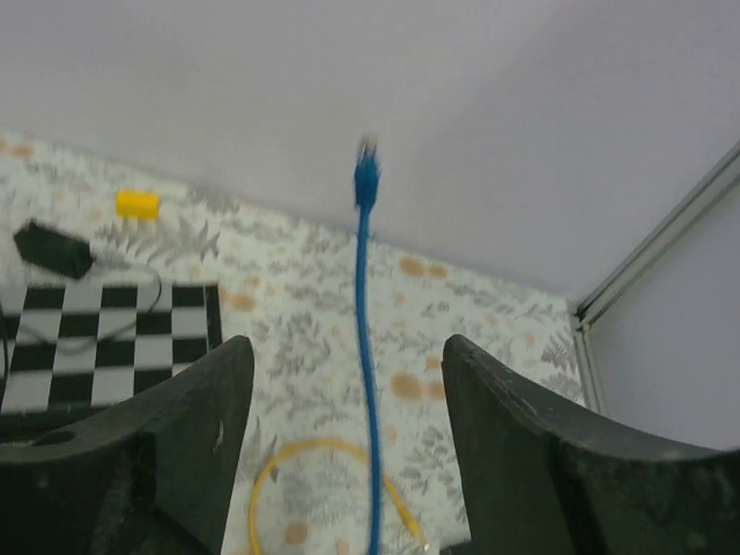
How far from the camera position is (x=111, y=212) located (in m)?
0.647

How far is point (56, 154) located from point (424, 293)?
55.7 centimetres

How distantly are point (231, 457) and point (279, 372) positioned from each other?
45.1 centimetres

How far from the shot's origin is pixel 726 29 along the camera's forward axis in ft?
1.686

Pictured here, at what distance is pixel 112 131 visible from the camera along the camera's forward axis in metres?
0.674

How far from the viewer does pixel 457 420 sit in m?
0.131

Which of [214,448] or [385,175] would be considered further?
[385,175]

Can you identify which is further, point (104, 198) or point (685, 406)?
point (104, 198)

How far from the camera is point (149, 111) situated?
646mm

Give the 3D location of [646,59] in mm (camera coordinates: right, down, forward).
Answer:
(293, -231, 540)

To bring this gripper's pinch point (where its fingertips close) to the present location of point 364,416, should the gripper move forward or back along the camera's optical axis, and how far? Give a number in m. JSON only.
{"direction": "forward", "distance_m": 0.410}

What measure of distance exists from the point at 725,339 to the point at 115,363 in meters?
0.649

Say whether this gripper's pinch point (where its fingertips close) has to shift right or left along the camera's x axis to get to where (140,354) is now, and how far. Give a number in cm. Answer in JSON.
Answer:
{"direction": "left", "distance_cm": 22.3}

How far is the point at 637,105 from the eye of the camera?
0.576 meters

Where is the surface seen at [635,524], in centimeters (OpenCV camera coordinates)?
(2.9, 2.7, 5.5)

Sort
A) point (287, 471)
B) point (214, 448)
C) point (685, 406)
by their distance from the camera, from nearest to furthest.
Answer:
point (214, 448)
point (287, 471)
point (685, 406)

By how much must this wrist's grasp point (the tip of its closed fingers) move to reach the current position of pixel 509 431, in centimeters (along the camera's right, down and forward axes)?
(3.2, 0.7, -6.0)

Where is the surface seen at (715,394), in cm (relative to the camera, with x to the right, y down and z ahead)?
(37.8, 12.9, 55.7)

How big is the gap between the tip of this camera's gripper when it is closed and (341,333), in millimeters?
479

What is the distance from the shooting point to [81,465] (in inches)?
2.17

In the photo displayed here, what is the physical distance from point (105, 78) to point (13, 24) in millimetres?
112

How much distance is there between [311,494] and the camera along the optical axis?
0.486 metres

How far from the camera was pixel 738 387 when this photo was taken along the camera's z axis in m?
0.534

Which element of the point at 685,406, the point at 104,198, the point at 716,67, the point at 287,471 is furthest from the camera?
the point at 104,198

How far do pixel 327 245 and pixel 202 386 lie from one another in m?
0.625

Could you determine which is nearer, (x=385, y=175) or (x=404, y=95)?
(x=404, y=95)

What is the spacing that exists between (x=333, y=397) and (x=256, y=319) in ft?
0.439
